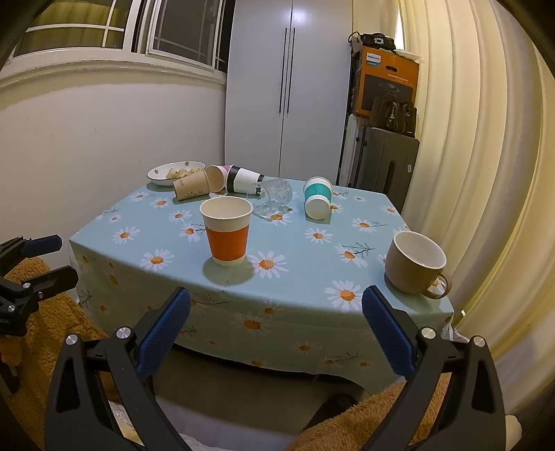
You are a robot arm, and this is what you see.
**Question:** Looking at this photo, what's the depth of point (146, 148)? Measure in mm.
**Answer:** about 860 millimeters

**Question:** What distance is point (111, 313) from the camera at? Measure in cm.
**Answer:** about 39.2 centimeters

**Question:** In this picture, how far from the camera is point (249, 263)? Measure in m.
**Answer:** about 0.334 meters

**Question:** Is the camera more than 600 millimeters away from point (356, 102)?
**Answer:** yep

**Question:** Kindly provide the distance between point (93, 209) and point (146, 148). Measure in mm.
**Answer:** about 417 millimeters

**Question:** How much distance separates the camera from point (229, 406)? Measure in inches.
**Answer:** about 17.2 inches

